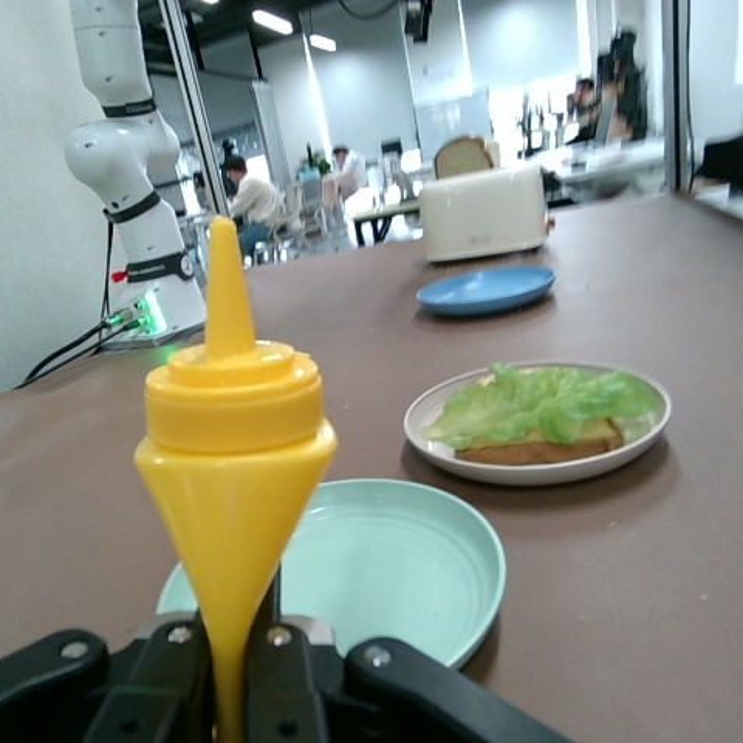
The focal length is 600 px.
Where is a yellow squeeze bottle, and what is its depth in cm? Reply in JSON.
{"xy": [236, 449], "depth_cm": 11.8}
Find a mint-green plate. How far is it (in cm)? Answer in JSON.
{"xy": [390, 558], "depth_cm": 37.3}
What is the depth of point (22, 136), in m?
1.285
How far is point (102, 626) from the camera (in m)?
0.382
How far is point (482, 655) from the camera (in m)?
0.294
